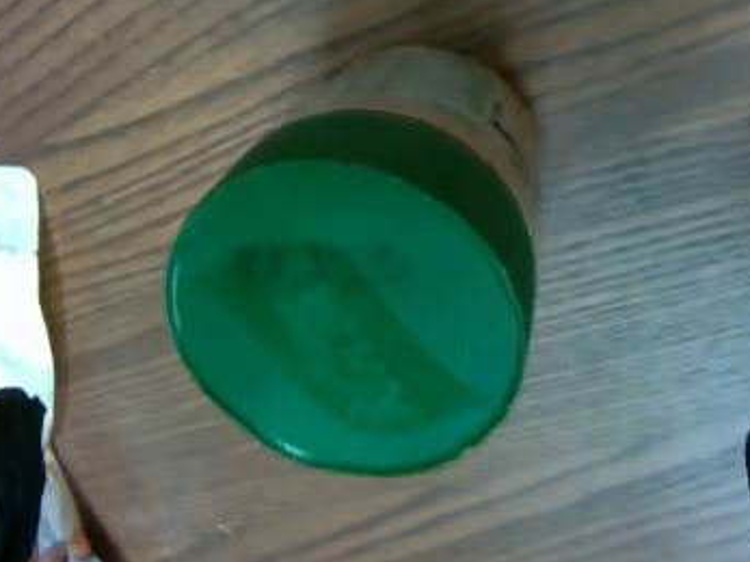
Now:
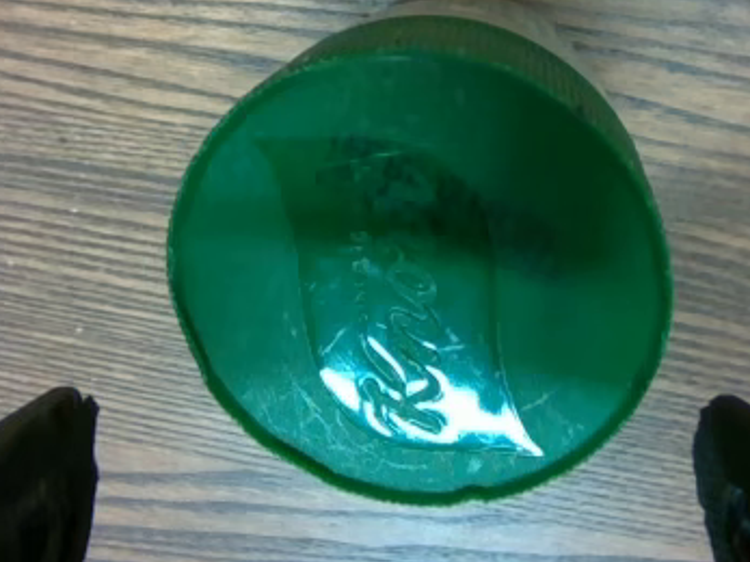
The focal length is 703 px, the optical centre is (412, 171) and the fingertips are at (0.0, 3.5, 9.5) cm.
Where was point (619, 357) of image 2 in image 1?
[491, 308]
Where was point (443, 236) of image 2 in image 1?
[331, 283]
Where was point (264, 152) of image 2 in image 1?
[201, 282]
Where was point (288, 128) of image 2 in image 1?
[204, 261]
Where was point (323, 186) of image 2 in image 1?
[245, 287]
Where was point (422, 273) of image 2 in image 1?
[338, 311]
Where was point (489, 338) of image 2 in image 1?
[404, 334]
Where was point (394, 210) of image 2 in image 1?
[293, 281]
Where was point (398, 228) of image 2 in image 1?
[303, 291]
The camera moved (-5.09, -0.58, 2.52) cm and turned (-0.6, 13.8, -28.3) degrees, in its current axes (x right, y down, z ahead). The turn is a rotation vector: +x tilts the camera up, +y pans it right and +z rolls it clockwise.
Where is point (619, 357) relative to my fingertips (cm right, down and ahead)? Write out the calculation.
Match in image 1: (491, 308)
Lens distortion: small
Without the rotation = (491, 308) rotated by (0.6, -13.8, 28.3) degrees = (254, 282)
Shift in x = 254 - 619 = -365 px
Pixels from centre = 254 - 412 = -158 px
Depth = (focal length · move right - pixels from centre · move ahead) / shift = (703 · (-5.09) - (-158) · 2.52) / (-365) = (-3578.27 - (-398.16)) / (-365) = -3180.11 / (-365) = 8.7 cm
Right of the camera = (x - centre x) · depth / focal length = (619 - 412) · 8.7 / 703 = 2.6 cm
Down from the camera = (y - centre y) · depth / focal length = (357 - 171) · 8.7 / 703 = 2.3 cm
Offset = (right, down, depth) - fingertips = (2.6, 2.3, 8.7) - (0.0, 3.5, 9.5) = (2.6, -1.2, -0.8) cm
Would the fingertips close on that exact spot? maybe
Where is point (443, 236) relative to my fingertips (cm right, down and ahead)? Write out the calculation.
Match in image 1: (331, 283)
Lens distortion: small
Without the rotation = (331, 283) rotated by (0.6, -13.8, 28.3) degrees = (112, 185)
Shift in x = 112 - 443 = -331 px
Pixels from centre = 112 - 412 = -300 px
Depth = (focal length · move right - pixels from centre · move ahead) / shift = (703 · (-5.09) - (-300) · 2.52) / (-331) = (-3578.27 - (-756)) / (-331) = -2822.27 / (-331) = 8.5 cm
Right of the camera = (x - centre x) · depth / focal length = (443 - 412) · 8.5 / 703 = 0.4 cm
Down from the camera = (y - centre y) · depth / focal length = (236 - 171) · 8.5 / 703 = 0.8 cm
Offset = (right, down, depth) - fingertips = (0.4, 0.8, 8.5) - (0.0, 3.5, 9.5) = (0.4, -2.7, -1.0) cm
Would the fingertips close on that exact spot? no
